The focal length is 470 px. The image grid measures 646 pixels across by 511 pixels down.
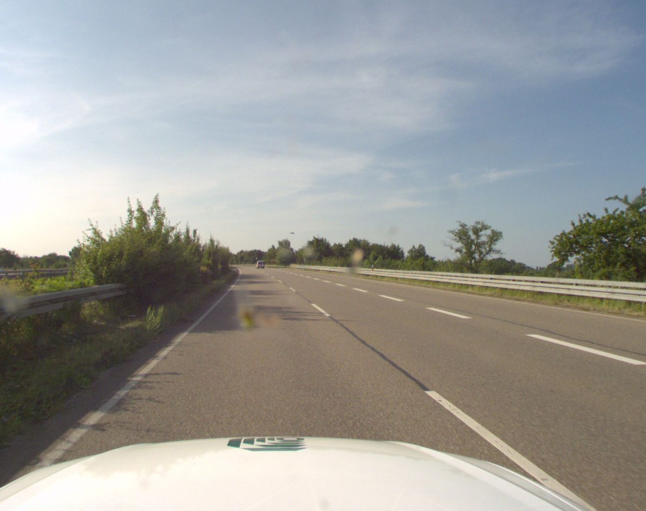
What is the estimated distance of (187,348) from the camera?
8.45 meters

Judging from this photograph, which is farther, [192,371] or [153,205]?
[153,205]

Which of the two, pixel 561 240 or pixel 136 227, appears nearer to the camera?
pixel 136 227

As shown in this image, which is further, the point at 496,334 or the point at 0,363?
the point at 496,334

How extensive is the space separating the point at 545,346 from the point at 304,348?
14.4 ft

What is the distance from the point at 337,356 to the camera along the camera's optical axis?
7.81 meters

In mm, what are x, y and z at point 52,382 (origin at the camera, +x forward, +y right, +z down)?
(5046, -3150, 1449)

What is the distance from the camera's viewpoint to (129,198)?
15439mm

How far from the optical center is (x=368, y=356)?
783 cm

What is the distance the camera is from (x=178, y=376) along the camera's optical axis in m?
6.28

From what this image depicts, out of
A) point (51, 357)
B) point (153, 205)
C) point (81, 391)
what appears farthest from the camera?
point (153, 205)

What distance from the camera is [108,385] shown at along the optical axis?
18.8 feet

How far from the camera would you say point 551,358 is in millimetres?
8088

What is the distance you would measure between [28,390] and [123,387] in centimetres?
122

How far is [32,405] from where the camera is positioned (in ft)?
14.2

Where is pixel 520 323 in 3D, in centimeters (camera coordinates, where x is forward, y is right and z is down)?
(1261, 484, 169)

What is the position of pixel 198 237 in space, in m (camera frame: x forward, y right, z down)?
(25.98, -7.21, -0.99)

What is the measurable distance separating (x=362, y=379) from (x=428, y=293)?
1858 centimetres

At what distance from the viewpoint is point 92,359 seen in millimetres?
6132

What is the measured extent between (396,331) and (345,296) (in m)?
10.8

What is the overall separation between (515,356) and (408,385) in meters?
2.89

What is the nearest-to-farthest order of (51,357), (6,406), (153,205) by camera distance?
(6,406) < (51,357) < (153,205)

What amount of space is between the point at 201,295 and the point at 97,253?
8635 millimetres
